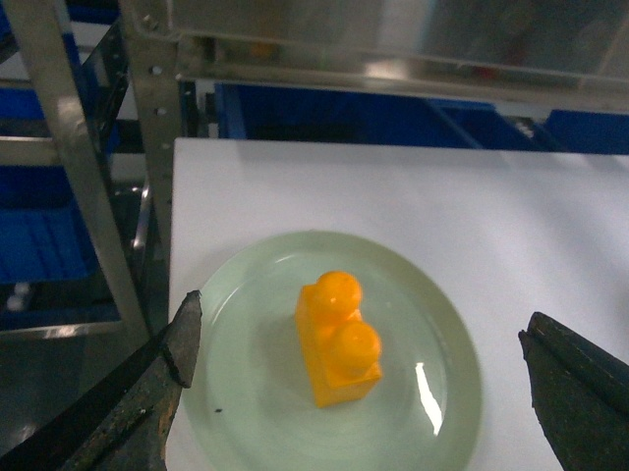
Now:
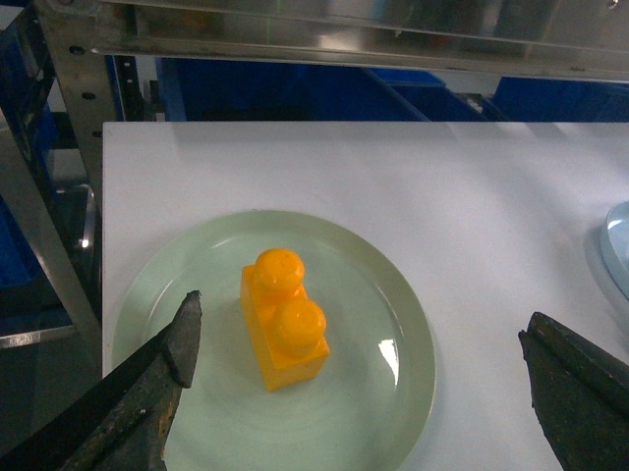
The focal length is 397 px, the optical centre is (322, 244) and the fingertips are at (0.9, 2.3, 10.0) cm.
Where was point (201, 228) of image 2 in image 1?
[262, 244]
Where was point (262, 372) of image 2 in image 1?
[314, 388]
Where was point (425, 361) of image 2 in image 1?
[471, 393]
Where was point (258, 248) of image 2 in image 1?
[317, 268]
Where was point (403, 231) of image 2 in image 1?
[453, 260]
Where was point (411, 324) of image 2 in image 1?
[459, 355]
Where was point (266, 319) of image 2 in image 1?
[322, 338]
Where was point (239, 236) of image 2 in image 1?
[297, 255]
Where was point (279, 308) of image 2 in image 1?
[338, 329]
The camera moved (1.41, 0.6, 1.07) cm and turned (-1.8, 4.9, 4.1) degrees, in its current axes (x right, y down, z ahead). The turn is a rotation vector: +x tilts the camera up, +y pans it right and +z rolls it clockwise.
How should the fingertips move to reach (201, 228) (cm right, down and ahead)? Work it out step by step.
Same point in image 1: (262, 244)
Lens distortion: small
Without the rotation = (262, 244) rotated by (1.8, -4.9, -4.1) degrees = (226, 237)
Parallax in x = 226 − 201 = 25 px
Pixels from centre = 226 − 322 = -96 px
Depth = (focal length × move right − pixels from centre × move ahead) / parallax = (397 × 1.41 − (-96) × 1.07) / 25 = (559.77 − (-102.72)) / 25 = 662.49 / 25 = 26.5 cm
Right of the camera = (x − centre x) × depth / focal length = (201 − 322) × 26.5 / 397 = -8.1 cm
Down from the camera = (y − centre y) × depth / focal length = (228 − 244) × 26.5 / 397 = -1.1 cm
Offset = (right, down, depth) − fingertips = (-8.1, -1.1, 26.5) − (0.9, 2.3, 10.0) = (-9.0, -3.4, 16.5) cm
Would the fingertips close on that exact spot? no
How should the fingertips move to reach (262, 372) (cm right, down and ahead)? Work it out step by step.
Same point in image 1: (314, 388)
Lens distortion: small
Without the rotation = (314, 388) rotated by (1.8, -4.9, -4.1) degrees = (290, 376)
Parallax in x = 290 − 262 = 28 px
Pixels from centre = 290 − 322 = -32 px
Depth = (focal length × move right − pixels from centre × move ahead) / parallax = (397 × 1.41 − (-32) × 1.07) / 28 = (559.77 − (-34.24)) / 28 = 594.01 / 28 = 21.2 cm
Right of the camera = (x − centre x) × depth / focal length = (262 − 322) × 21.2 / 397 = -3.2 cm
Down from the camera = (y − centre y) × depth / focal length = (372 − 244) × 21.2 / 397 = 6.8 cm
Offset = (right, down, depth) − fingertips = (-3.2, 6.8, 21.2) − (0.9, 2.3, 10.0) = (-4.1, 4.5, 11.2) cm
Would the fingertips close on that exact spot? no
